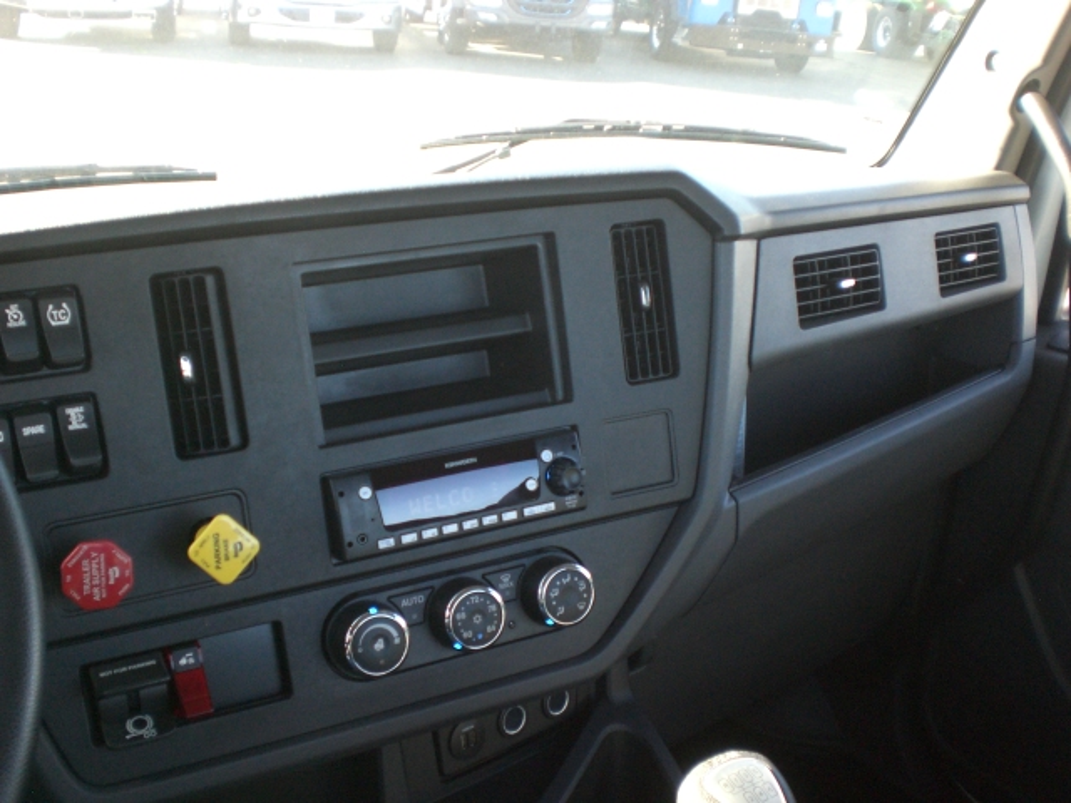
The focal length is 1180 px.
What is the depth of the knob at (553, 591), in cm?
84.3
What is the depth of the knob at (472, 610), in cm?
81.5
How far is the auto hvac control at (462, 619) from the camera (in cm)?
81.5
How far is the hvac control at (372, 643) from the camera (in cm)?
78.7
